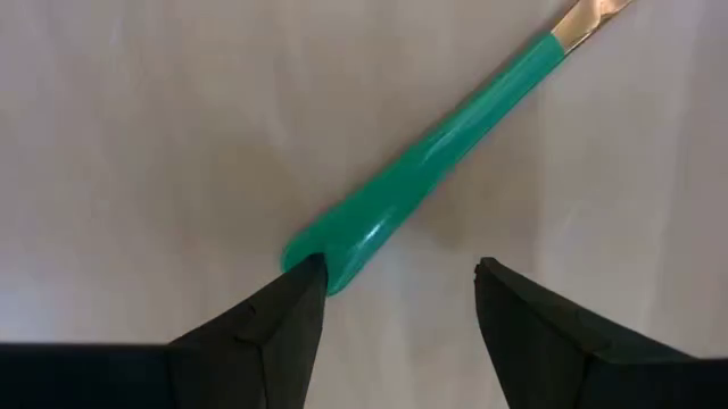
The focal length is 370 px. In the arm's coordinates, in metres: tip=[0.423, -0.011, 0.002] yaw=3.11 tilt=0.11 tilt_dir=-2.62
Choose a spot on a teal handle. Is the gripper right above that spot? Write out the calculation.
Teal handle: at (353, 228)
Going straight down, the gripper lands at: (398, 259)
Error right in the picture ≈ -0.014 m
Error up in the picture ≈ 0.013 m
Picture right, in the arm's axes = (cos(yaw), sin(yaw)) = (cos(3.11), sin(3.11)) = (-1.000, 0.032)
Picture up, in the arm's axes = (-sin(yaw), cos(yaw)) = (-0.032, -1.000)
Move = error right * picture right + error up * picture up = -0.014 * (-1.000, 0.032) + 0.013 * (-0.032, -1.000) = (0.014, -0.013) m
Goal = tip + move = (0.423, -0.011) + (0.014, -0.013) = (0.437, -0.024) m
Length of the move = sqrt(0.014^2 + (-0.013)^2) = 0.019 m
Lined up (within 0.02 m)? 0.019 < 0.02, so yes
